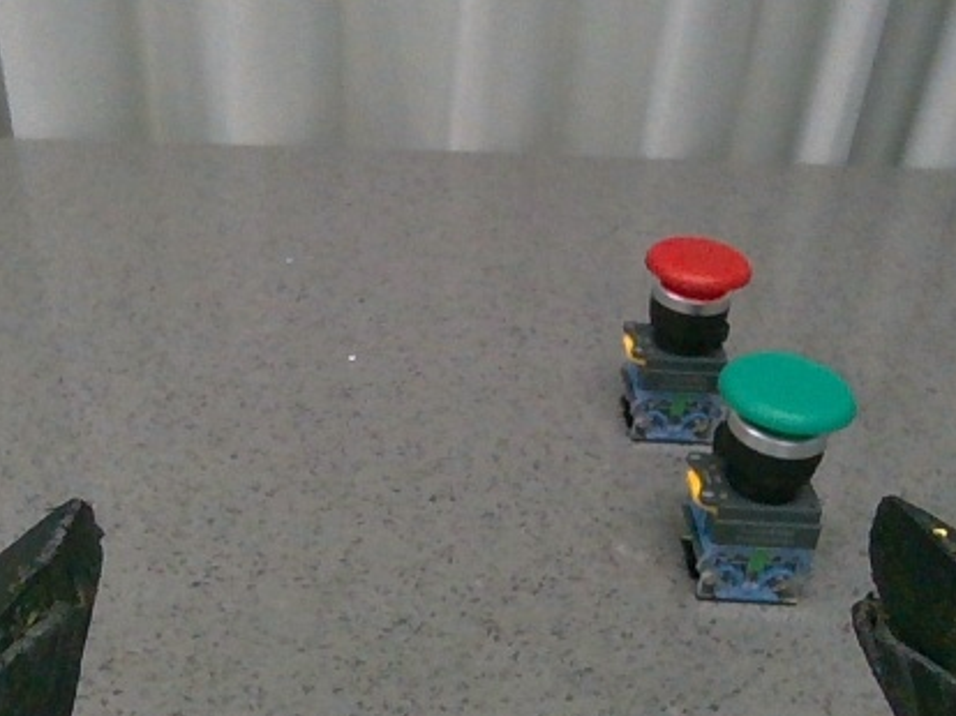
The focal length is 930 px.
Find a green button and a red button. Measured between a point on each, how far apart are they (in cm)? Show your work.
Green button: pixel (786, 393), depth ≈ 26.3 cm
Red button: pixel (693, 266), depth ≈ 33.5 cm
Difference across the image ≈ 4.1 cm
Depth difference = 33.5 − 26.3 = 7.2 cm
Straight-line distance = √(difference across the image² + depth difference²) = √(4.1² + 7.2²) = 8.3 cm
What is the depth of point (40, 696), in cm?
8.4
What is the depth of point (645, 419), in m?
0.37
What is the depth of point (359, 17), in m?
0.65
